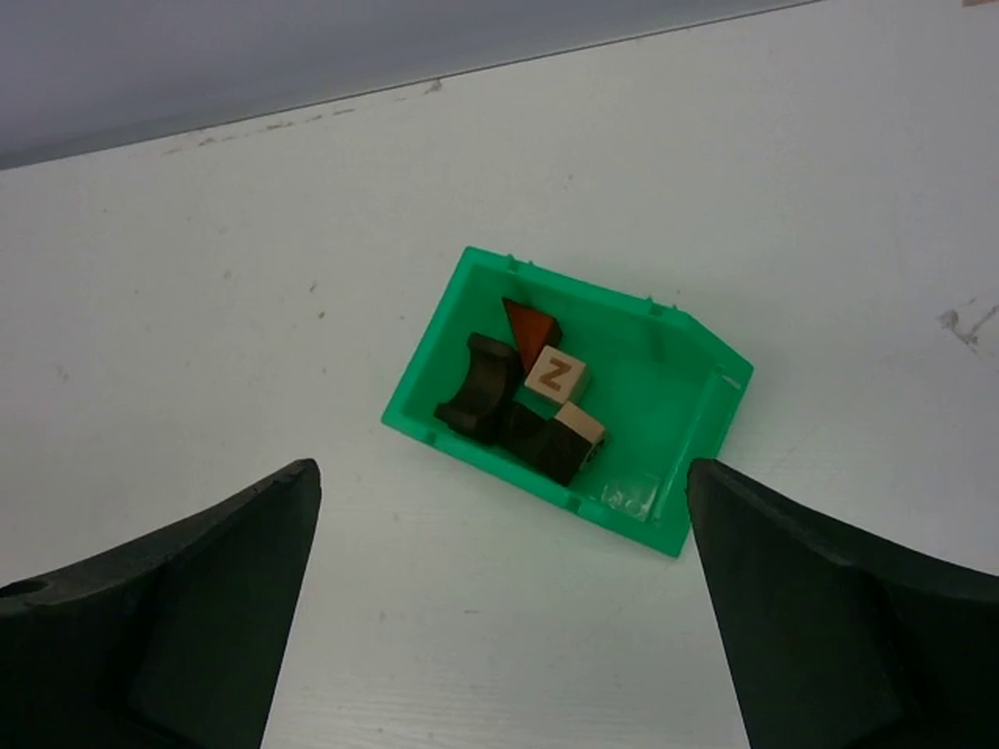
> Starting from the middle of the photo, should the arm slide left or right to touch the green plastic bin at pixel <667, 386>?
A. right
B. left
A
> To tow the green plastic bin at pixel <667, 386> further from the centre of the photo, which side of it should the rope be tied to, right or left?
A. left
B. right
B
